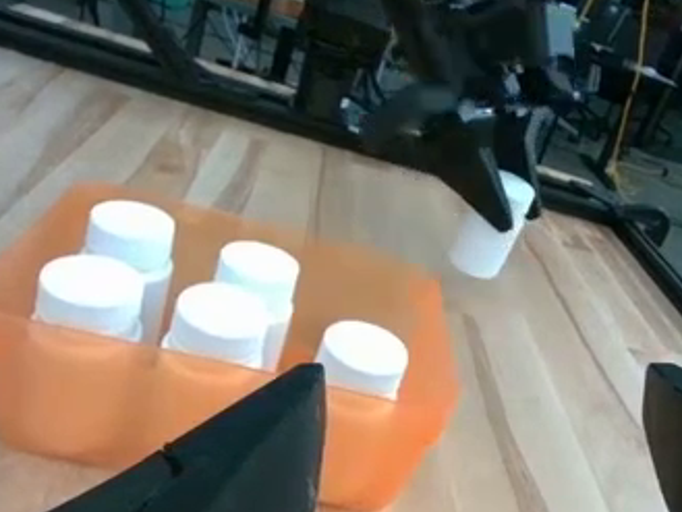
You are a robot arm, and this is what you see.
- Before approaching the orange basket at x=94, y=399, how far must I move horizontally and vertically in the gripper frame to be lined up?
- Move 134 mm to the left and 68 mm down.
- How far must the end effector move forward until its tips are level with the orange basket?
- Close to 118 mm.
